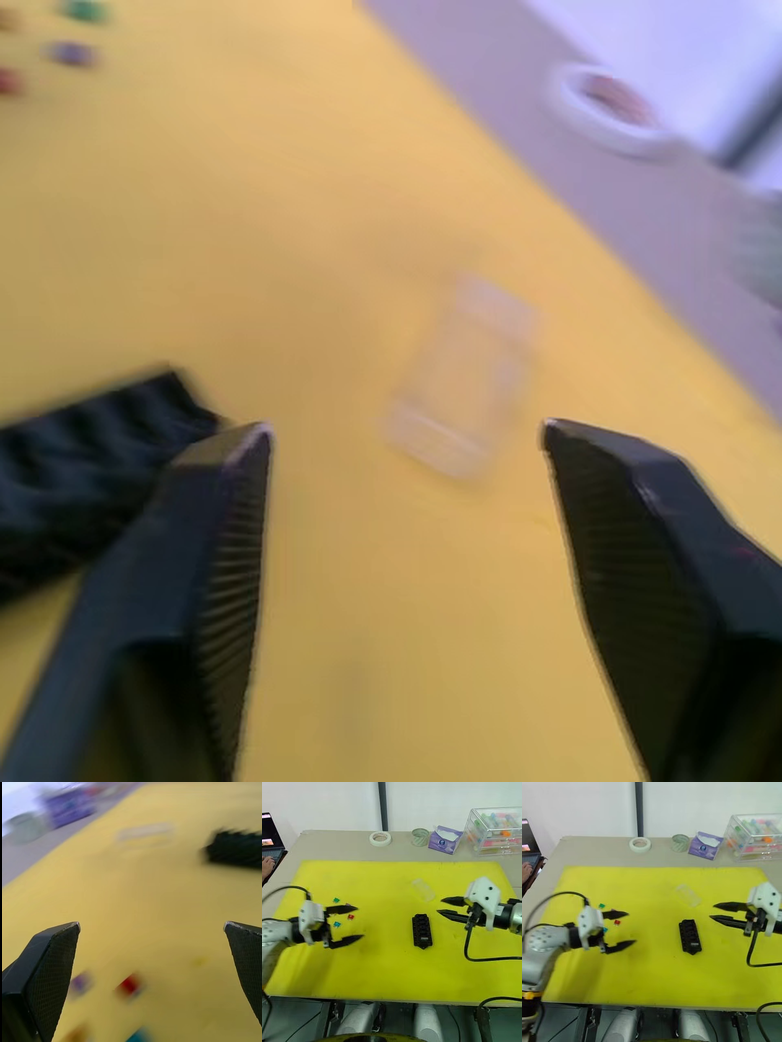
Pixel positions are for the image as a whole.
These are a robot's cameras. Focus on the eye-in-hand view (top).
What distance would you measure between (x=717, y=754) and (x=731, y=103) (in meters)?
1.008

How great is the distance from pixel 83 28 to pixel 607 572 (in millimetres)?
398

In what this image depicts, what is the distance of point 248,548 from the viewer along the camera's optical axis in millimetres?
75

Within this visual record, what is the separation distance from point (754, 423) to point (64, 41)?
1.364ft

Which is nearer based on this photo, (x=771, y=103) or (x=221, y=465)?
(x=221, y=465)

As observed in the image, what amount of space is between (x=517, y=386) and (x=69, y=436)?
18.3cm

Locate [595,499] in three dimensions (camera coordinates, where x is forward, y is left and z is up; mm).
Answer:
(84, -26, -14)

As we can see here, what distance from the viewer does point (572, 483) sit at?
0.093m

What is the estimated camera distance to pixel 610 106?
547 millimetres

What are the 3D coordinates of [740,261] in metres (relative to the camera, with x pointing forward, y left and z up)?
(0.455, -0.241, 0.089)

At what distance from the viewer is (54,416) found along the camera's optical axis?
0.581 ft

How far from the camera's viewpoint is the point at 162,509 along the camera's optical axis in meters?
0.068

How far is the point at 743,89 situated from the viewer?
0.864m

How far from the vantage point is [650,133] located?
1.801 feet

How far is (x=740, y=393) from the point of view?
1.161 feet

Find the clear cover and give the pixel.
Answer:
[465, 379]

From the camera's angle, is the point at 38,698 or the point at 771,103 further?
the point at 771,103

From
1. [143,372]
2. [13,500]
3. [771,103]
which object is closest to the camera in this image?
[13,500]
